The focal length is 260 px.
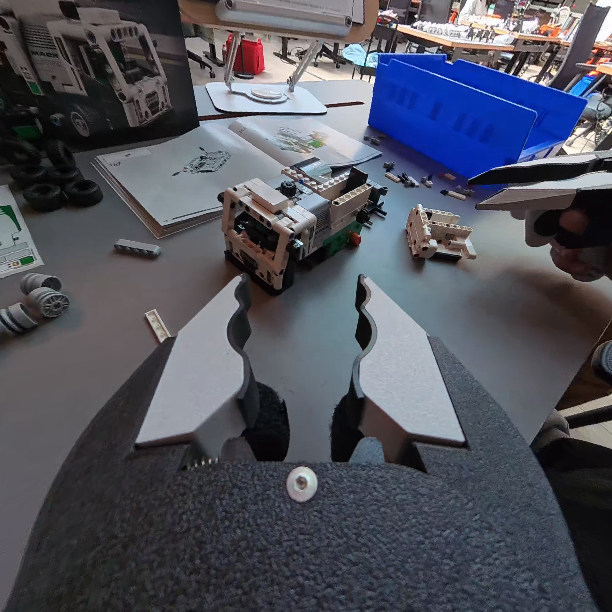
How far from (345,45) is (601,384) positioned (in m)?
5.607

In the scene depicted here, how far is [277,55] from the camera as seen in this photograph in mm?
3968

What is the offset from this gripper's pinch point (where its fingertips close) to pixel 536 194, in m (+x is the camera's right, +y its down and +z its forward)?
(0.193, -0.078, 0.062)

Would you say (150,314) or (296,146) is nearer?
(150,314)

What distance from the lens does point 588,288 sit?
28.5 cm

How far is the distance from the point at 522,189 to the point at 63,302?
0.378 meters

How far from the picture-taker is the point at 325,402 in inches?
6.89

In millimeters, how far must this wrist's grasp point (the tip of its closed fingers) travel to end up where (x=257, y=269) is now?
82

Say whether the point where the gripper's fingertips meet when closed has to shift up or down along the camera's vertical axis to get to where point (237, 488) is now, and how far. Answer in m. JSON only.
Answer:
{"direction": "down", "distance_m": 0.049}

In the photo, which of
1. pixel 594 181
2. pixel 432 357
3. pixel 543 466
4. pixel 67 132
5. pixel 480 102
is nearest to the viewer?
pixel 432 357

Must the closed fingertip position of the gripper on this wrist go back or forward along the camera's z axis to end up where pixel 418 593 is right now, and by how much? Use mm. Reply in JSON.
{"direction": "back", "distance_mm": 115}

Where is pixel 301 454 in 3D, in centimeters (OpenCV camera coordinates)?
(-0.3, 8.9, 15.4)

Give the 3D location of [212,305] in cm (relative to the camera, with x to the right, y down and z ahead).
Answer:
(-4.0, 0.0, 10.8)

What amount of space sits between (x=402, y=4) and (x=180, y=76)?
548.0 cm

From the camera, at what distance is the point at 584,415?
60.4 cm

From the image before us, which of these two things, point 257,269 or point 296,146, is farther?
point 296,146

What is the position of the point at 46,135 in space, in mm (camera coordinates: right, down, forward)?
(-301, -197, 297)

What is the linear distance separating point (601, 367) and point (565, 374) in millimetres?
144

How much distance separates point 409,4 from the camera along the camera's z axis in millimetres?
3684

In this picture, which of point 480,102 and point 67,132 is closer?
point 67,132

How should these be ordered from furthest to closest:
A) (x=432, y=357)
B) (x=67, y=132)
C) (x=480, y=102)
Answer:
(x=480, y=102) → (x=67, y=132) → (x=432, y=357)

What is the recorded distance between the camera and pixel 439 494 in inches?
1.91

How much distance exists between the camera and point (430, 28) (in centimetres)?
241.2

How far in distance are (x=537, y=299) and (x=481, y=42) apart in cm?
366.8

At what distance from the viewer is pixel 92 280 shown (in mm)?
212

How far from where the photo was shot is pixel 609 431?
0.959 m

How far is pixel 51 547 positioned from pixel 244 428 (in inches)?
1.50
